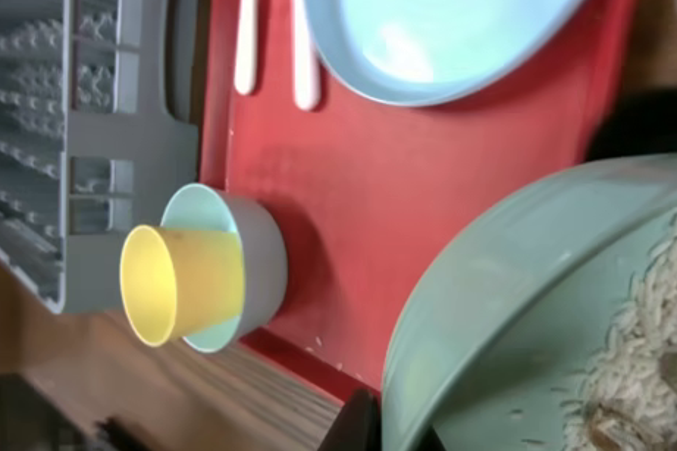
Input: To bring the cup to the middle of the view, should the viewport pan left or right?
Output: left
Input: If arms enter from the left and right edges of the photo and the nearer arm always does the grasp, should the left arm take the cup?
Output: yes
